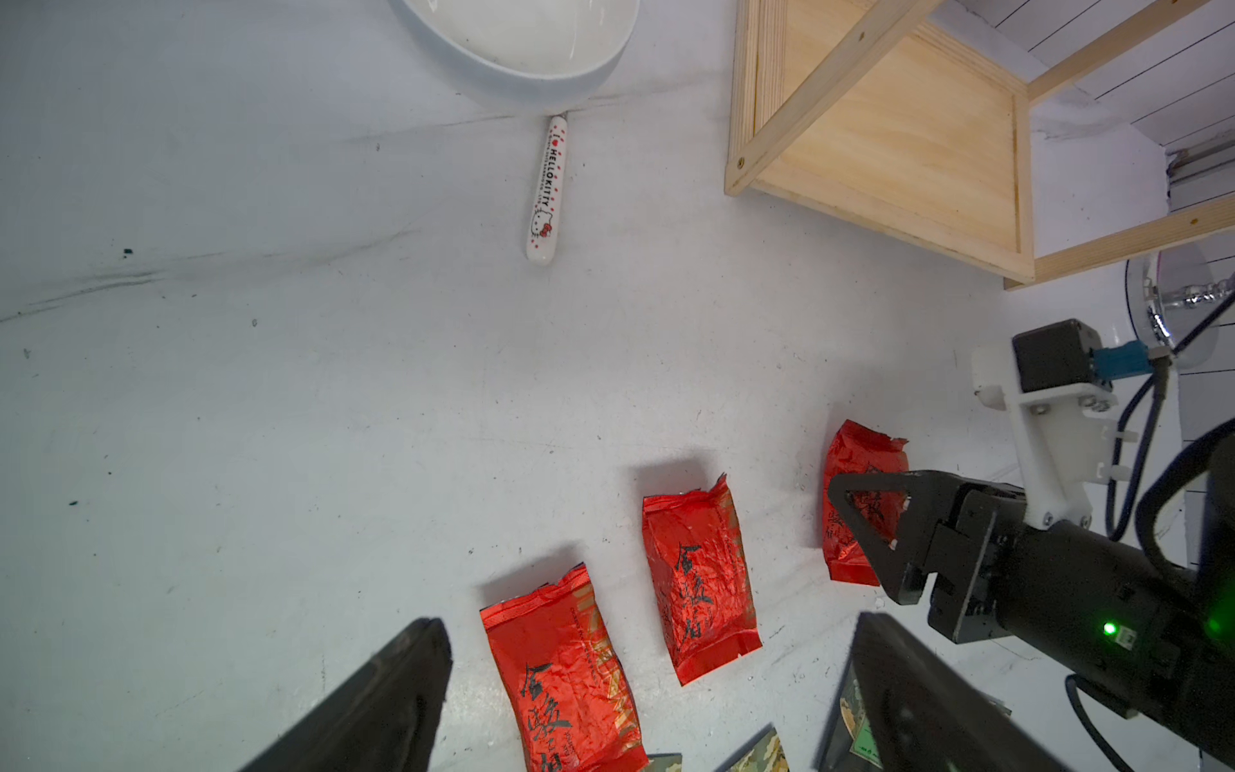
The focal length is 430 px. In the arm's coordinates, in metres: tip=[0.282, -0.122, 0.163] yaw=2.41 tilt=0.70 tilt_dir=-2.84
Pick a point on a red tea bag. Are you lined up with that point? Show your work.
Red tea bag: pixel (559, 666)
Going straight down, the gripper lands at: (529, 521)
Gap right in the image ≈ 0.014 m
Gap up in the image ≈ -0.063 m
Image right, in the arm's axes = (cos(yaw), sin(yaw)) = (cos(2.41), sin(2.41)) = (-0.744, 0.668)
Image up, in the arm's axes = (-sin(yaw), cos(yaw)) = (-0.668, -0.744)
Move = gap right · image right + gap up · image up = 0.014 · (-0.744, 0.668) + (-0.063) · (-0.668, -0.744) = (0.032, 0.056) m
New position = tip + move = (0.282, -0.122) + (0.032, 0.056) = (0.314, -0.066) m
Length of the move = √(0.032² + 0.056²) = 0.064 m
Lined up (within 0.02 m)? 0.064 ≥ 0.02, so no
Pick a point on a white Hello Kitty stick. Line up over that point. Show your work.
White Hello Kitty stick: pixel (547, 202)
Going straight down, the gripper lands at: (529, 521)
Gap right in the image ≈ 0.005 m
Gap up in the image ≈ 0.164 m
Image right, in the arm's axes = (cos(yaw), sin(yaw)) = (cos(2.41), sin(2.41)) = (-0.744, 0.668)
Image up, in the arm's axes = (-sin(yaw), cos(yaw)) = (-0.668, -0.744)
Move = gap right · image right + gap up · image up = 0.005 · (-0.744, 0.668) + 0.164 · (-0.668, -0.744) = (-0.113, -0.119) m
New position = tip + move = (0.282, -0.122) + (-0.113, -0.119) = (0.169, -0.241) m
Length of the move = √((-0.113)² + (-0.119)²) = 0.164 m
Lined up before the move (within 0.02 m)? 0.164 ≥ 0.02, so no
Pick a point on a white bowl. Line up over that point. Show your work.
White bowl: pixel (525, 55)
Going straight down, the gripper lands at: (529, 521)
Gap right in the image ≈ -0.009 m
Gap up in the image ≈ 0.246 m
Image right, in the arm's axes = (cos(yaw), sin(yaw)) = (cos(2.41), sin(2.41)) = (-0.744, 0.668)
Image up, in the arm's axes = (-sin(yaw), cos(yaw)) = (-0.668, -0.744)
Move = gap right · image right + gap up · image up = -0.009 · (-0.744, 0.668) + 0.246 · (-0.668, -0.744) = (-0.158, -0.189) m
New position = tip + move = (0.282, -0.122) + (-0.158, -0.189) = (0.124, -0.311) m
Length of the move = √((-0.158)² + (-0.189)²) = 0.246 m
Lined up before the move (within 0.02 m)? 0.246 ≥ 0.02, so no
